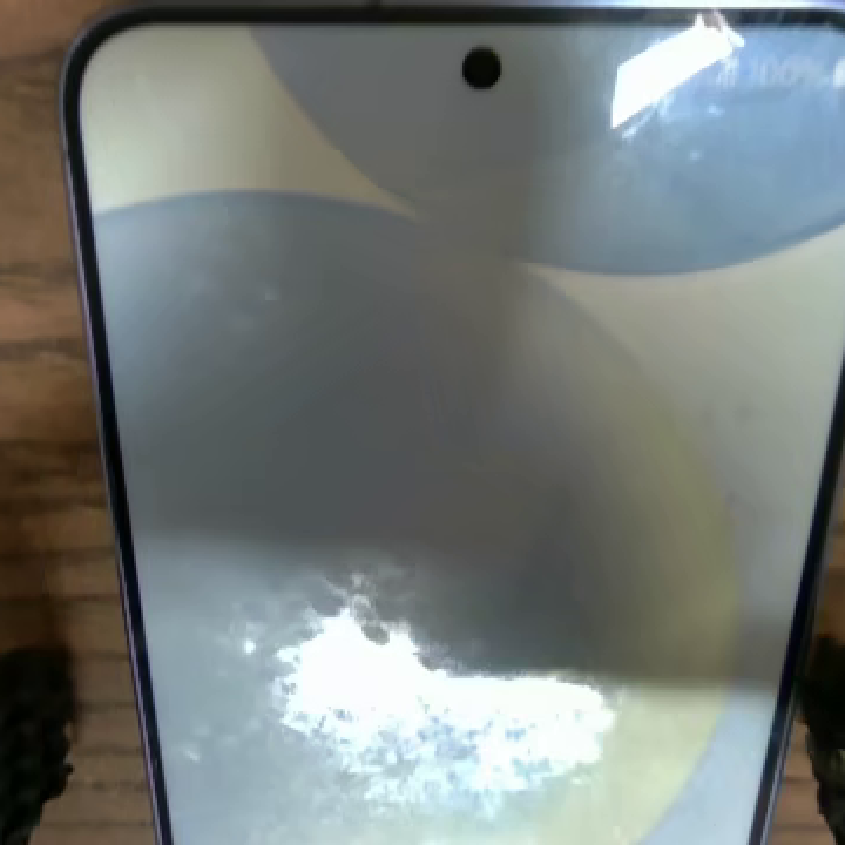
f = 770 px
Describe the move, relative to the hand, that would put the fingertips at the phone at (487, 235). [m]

0.007 m to the right, 0.057 m up, 0.001 m forward.

